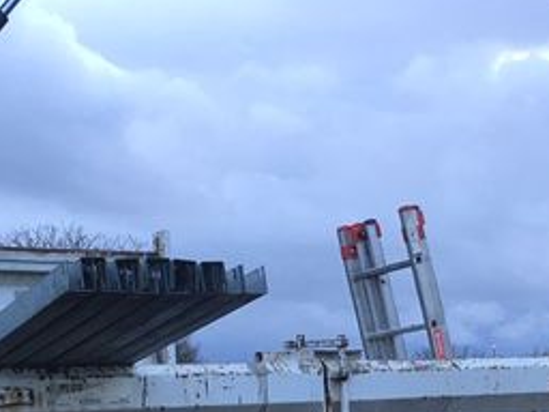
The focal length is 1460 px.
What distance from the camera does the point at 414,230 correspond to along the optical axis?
6.61 m

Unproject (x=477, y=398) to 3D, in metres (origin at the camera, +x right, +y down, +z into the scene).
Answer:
(0.75, 0.71, 5.35)

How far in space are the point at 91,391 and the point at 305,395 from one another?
78 centimetres

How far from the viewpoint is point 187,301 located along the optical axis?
13.8ft

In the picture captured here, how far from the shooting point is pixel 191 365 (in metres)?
4.78

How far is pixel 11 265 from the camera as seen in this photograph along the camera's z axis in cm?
787

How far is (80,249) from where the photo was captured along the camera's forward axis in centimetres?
825

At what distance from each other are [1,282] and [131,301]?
3.92m

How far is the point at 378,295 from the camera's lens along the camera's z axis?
690 cm

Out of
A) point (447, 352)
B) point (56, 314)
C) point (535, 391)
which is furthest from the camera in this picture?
point (447, 352)

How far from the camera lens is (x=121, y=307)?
4159mm

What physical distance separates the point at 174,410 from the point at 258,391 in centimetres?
30

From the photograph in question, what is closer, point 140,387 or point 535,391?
point 140,387

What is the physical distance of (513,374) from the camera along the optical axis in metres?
5.47

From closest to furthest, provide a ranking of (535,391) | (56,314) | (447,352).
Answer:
(56,314) → (535,391) → (447,352)

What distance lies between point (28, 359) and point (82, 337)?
0.60ft

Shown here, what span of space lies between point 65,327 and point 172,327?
35cm

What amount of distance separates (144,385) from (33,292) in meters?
0.67

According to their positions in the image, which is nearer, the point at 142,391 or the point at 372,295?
the point at 142,391

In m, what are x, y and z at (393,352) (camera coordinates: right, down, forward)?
(0.56, 0.69, 6.87)

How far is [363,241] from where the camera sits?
6978 millimetres

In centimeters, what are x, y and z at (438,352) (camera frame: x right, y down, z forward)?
(75, 67, 661)

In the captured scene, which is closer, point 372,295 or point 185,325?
point 185,325
